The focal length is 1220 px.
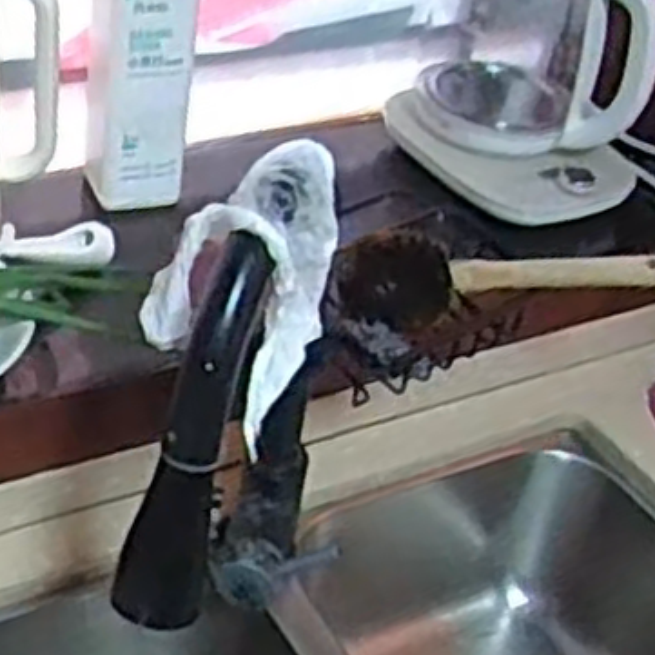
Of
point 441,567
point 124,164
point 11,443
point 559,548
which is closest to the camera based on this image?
point 11,443

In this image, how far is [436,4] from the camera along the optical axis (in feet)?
3.490

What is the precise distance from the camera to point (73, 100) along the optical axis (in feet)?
3.219

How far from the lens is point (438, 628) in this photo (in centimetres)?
105.9

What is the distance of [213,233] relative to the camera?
0.578m

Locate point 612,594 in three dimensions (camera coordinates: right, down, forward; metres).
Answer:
(0.229, 0.215, 1.024)

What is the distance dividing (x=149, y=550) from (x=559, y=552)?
0.553m

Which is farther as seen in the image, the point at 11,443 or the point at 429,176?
the point at 429,176

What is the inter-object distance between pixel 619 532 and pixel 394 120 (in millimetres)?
404

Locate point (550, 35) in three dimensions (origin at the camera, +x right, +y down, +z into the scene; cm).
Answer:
(18.5, -24.4, 102.6)

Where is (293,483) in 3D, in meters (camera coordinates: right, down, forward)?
(-0.024, 0.106, 0.835)

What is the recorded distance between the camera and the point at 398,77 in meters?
1.092

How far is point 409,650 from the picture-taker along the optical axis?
1.043m

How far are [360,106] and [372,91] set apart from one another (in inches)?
0.77

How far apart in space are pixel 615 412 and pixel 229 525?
1.243 feet

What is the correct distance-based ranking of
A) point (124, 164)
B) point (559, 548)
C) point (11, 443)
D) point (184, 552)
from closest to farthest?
point (184, 552) → point (11, 443) → point (124, 164) → point (559, 548)

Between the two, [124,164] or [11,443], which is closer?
[11,443]

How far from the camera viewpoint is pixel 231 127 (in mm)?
1161

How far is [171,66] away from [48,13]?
125 mm

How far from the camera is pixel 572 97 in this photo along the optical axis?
1.061 m

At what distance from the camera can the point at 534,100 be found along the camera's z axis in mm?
1179

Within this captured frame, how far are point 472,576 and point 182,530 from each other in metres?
0.581

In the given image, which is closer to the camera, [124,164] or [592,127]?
[124,164]
